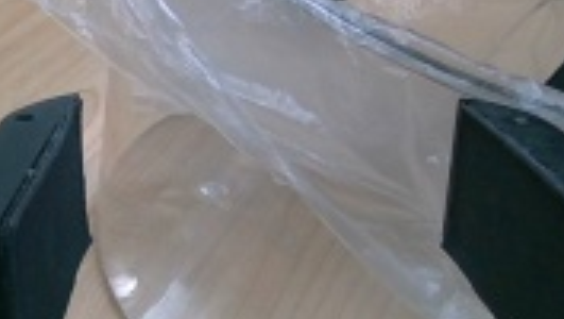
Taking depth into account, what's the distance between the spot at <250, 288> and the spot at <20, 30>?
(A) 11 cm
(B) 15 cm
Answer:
(B) 15 cm
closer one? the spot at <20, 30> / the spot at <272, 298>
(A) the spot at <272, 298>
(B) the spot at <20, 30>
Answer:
(A) the spot at <272, 298>
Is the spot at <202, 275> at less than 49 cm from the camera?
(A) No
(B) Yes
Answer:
(B) Yes
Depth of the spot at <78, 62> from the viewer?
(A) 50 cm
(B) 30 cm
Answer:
(B) 30 cm
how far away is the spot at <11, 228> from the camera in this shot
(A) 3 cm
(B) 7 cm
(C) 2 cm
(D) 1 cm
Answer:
(B) 7 cm
